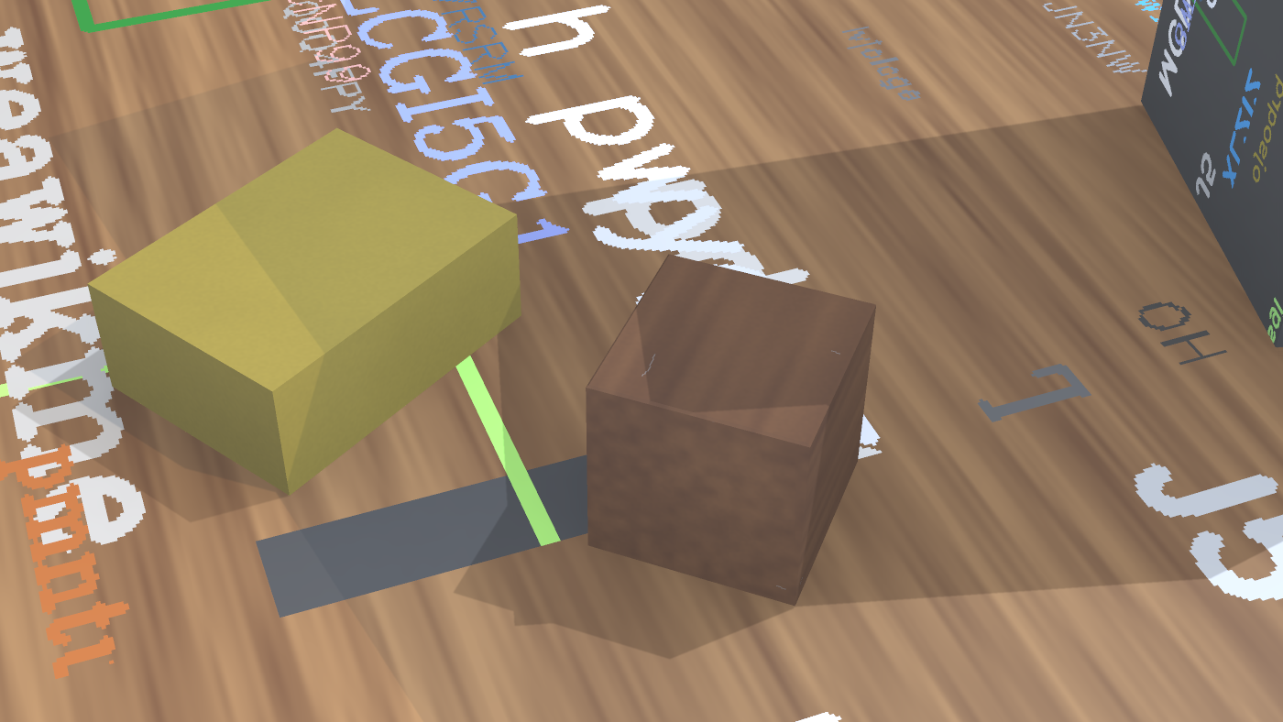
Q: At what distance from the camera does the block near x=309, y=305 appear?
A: 269 mm
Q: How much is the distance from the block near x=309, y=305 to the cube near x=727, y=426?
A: 70 mm
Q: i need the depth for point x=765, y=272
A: 308 mm
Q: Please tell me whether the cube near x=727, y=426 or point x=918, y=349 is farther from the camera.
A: point x=918, y=349
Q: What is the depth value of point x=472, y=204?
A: 288 mm
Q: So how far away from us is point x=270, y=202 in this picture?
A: 288 mm
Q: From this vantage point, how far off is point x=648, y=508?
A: 251 mm
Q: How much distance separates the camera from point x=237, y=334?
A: 264 mm
